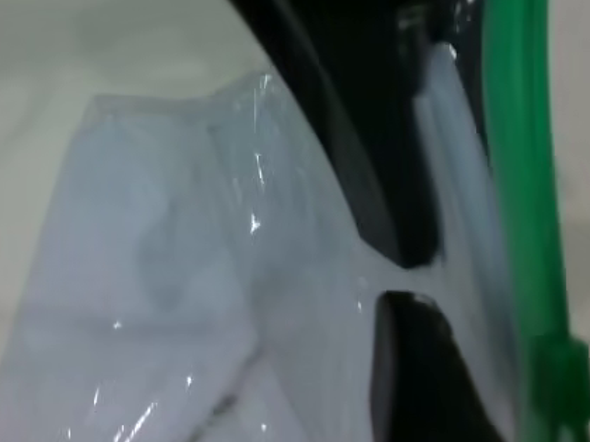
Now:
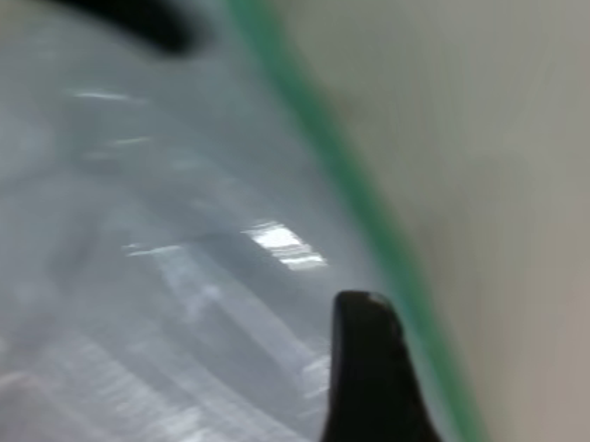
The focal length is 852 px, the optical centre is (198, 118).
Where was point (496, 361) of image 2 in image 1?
out of view
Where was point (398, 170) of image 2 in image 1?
out of view
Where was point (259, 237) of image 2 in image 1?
out of view
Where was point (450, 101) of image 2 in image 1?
out of view
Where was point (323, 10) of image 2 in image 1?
out of view
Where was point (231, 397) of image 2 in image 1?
out of view
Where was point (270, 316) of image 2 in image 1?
out of view
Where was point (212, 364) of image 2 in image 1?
out of view
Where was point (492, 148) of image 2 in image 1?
out of view
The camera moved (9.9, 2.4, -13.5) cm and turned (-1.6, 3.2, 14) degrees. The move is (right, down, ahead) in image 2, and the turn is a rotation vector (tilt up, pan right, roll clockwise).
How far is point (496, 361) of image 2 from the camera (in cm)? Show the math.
Same point in image 1: out of view, so can't triangulate
Depth by eye ≈ 34.0 cm
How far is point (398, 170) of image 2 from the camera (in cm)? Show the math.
Same point in image 1: out of view, so can't triangulate
Depth by eye ≈ 38.2 cm
